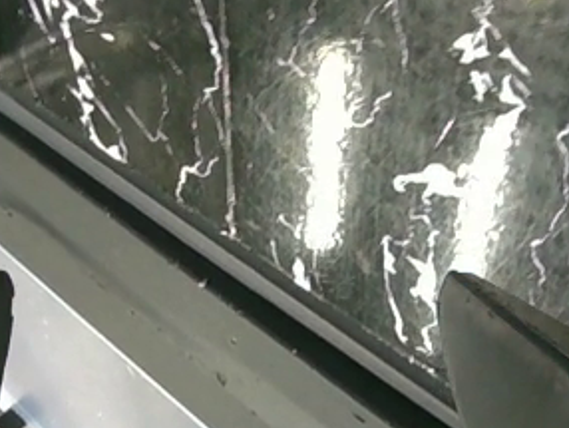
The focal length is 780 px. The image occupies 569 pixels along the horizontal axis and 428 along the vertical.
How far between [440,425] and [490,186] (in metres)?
0.12

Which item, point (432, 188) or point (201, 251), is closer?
point (432, 188)

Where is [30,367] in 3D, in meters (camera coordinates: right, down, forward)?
(-0.216, 0.130, 0.655)

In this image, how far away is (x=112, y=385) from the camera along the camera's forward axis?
50.7 cm

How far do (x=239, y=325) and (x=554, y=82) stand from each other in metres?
0.20

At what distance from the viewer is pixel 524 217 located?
0.19m

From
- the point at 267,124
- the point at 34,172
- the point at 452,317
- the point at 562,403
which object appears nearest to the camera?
the point at 562,403

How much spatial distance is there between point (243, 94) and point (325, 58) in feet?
0.13

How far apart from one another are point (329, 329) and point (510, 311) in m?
0.18

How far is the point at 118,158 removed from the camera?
324mm

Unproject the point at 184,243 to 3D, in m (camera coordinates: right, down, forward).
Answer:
(-0.045, 0.013, 0.344)

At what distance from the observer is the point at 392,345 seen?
0.854 feet

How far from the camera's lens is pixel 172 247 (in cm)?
34.4

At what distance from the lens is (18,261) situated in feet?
1.62

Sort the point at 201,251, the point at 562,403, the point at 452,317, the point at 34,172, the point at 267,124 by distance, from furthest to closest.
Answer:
the point at 34,172 → the point at 201,251 → the point at 267,124 → the point at 452,317 → the point at 562,403

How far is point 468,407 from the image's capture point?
13.6 cm

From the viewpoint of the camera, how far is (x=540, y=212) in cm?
18.5

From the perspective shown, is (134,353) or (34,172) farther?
(134,353)

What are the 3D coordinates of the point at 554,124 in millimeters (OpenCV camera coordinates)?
(57, -19, 169)

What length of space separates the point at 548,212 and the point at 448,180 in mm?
26

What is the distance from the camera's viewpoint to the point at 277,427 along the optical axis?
1.164 feet

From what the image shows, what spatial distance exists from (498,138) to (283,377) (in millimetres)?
176

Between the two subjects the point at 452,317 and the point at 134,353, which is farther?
the point at 134,353
